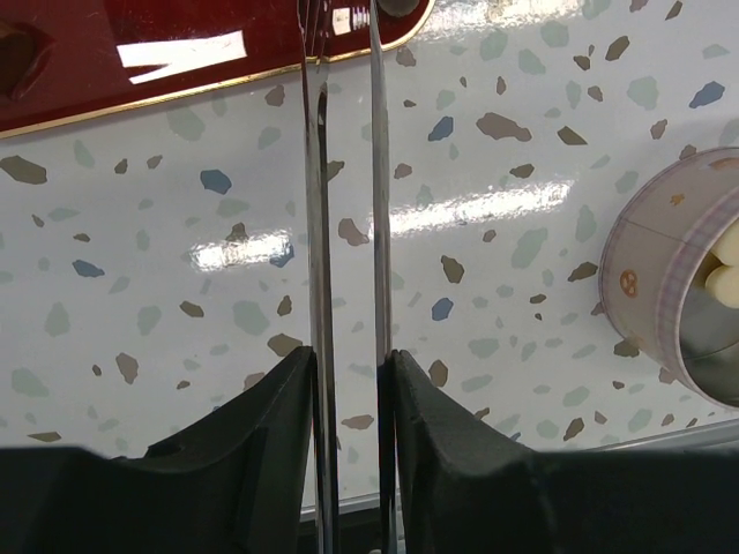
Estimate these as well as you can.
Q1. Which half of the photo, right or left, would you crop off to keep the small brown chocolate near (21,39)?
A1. right

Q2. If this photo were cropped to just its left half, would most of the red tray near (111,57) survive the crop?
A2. yes

